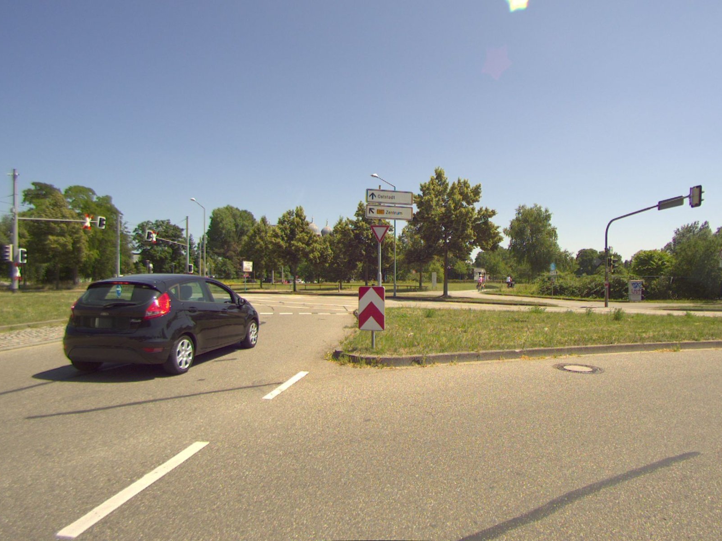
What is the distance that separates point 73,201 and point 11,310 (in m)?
55.2

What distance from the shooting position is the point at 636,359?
25.3 feet

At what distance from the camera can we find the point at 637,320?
1209 cm

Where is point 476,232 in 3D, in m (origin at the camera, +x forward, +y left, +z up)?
(35.45, -9.33, 2.94)

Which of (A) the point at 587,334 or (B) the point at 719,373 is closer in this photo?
(B) the point at 719,373

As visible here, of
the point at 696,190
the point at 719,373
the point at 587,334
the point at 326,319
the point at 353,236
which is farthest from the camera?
the point at 353,236

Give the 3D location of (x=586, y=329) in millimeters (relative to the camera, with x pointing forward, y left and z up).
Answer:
(10011, -5220, -1312)

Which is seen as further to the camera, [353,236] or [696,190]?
[353,236]

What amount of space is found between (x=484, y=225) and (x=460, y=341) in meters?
28.4

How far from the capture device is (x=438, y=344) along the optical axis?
8.05m

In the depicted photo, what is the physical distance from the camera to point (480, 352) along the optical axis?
7.87m

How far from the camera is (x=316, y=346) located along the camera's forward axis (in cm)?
885

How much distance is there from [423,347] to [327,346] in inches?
81.9

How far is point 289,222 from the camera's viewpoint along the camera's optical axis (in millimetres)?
51059

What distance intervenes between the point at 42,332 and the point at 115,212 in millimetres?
65757

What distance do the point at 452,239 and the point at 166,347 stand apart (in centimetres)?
3042

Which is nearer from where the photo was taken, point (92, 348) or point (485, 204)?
point (92, 348)

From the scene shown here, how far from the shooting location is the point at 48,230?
177 feet

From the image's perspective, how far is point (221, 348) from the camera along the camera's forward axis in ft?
28.4

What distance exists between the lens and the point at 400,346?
25.9 feet

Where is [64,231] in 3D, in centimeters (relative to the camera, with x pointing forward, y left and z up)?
(5516, 3544, 449)

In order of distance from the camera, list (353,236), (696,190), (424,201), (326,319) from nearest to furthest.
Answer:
(326,319)
(696,190)
(424,201)
(353,236)

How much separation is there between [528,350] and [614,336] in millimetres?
2364
